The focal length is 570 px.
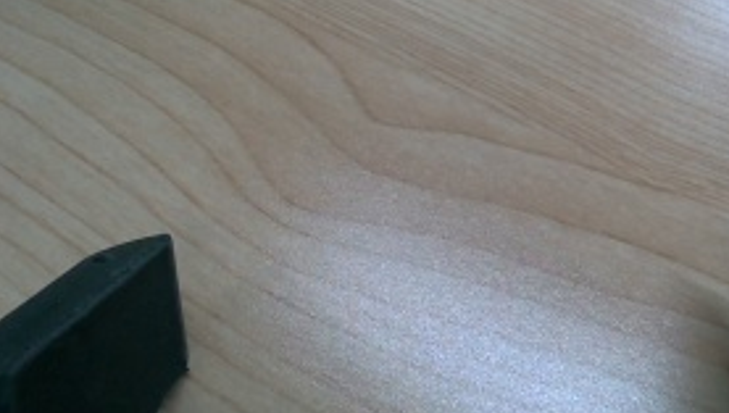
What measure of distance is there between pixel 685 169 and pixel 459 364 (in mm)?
60

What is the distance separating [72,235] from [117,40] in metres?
0.05

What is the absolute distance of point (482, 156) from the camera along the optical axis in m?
0.11

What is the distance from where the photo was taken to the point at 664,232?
10.3 cm

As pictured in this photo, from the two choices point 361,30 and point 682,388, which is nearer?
point 682,388

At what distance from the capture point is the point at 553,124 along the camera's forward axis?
0.12m

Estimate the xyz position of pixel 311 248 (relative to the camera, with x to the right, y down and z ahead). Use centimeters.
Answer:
(-0.9, 0.8, 10.7)

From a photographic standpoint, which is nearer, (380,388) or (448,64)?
(380,388)

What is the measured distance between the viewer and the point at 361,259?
0.345 ft

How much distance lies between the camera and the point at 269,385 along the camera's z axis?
9.6 centimetres

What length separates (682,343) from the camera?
9.3 centimetres

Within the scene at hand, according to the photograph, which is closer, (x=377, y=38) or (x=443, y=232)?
(x=443, y=232)

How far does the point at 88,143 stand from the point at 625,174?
0.11 metres

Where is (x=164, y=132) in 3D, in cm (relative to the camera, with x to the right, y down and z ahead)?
(-4.1, -1.5, 12.2)

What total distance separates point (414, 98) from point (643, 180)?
49mm

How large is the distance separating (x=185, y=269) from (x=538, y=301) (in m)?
0.06

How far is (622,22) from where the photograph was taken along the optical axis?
0.416 feet

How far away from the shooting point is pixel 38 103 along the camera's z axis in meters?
0.13

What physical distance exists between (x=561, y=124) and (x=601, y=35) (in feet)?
0.09

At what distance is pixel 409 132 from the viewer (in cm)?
11.7

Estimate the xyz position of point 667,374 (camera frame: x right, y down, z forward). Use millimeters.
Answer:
(51, 28, 91)
